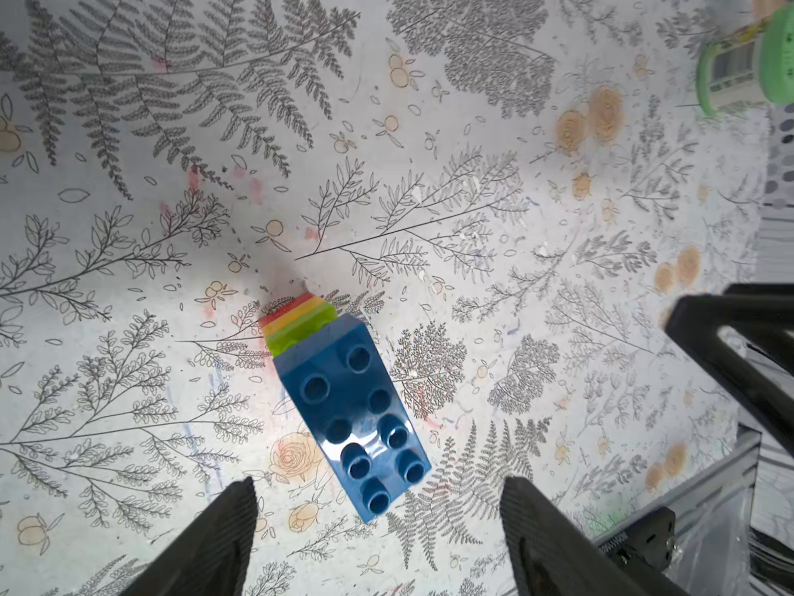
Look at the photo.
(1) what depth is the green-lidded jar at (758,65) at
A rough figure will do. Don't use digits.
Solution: two hundred sixty-five millimetres
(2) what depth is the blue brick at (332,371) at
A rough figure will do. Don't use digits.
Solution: one hundred seven millimetres
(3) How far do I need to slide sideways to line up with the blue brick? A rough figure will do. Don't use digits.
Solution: left: thirteen millimetres
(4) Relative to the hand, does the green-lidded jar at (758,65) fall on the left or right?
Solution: right
